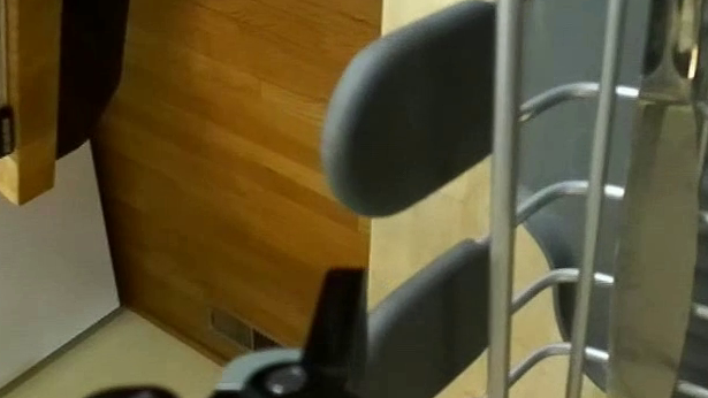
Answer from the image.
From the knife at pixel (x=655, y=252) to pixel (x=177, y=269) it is 2243 millimeters.
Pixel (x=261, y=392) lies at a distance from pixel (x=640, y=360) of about 161 millimeters.
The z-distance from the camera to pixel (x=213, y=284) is 2316 millimeters.
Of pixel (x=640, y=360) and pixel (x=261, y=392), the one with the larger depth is pixel (x=640, y=360).
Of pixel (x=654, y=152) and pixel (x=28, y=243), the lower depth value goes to pixel (x=654, y=152).
